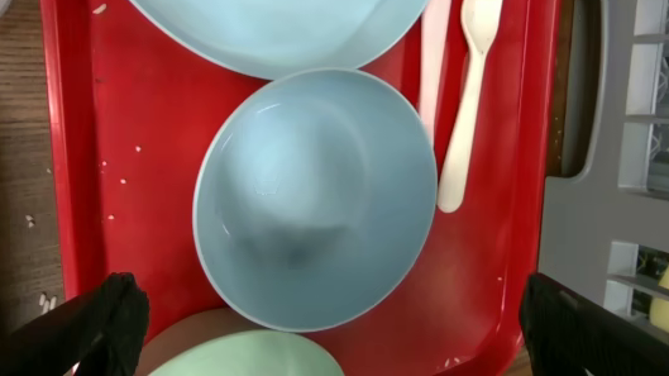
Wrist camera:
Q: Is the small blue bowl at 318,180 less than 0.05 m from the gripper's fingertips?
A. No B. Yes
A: A. No
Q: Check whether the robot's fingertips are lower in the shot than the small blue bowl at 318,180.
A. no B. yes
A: B. yes
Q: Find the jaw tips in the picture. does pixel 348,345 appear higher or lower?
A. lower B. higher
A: A. lower
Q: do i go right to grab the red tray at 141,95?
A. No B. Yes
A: A. No
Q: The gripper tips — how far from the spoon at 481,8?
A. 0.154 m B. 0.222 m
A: B. 0.222 m
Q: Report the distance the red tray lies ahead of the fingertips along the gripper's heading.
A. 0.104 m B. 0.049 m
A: A. 0.104 m
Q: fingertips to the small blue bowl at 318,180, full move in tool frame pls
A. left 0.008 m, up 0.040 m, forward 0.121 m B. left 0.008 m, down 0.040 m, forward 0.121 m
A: B. left 0.008 m, down 0.040 m, forward 0.121 m
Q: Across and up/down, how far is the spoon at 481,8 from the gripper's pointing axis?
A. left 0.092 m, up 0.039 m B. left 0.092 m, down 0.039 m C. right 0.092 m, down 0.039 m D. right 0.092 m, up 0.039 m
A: D. right 0.092 m, up 0.039 m
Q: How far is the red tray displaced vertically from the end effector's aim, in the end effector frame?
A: Up 0.013 m
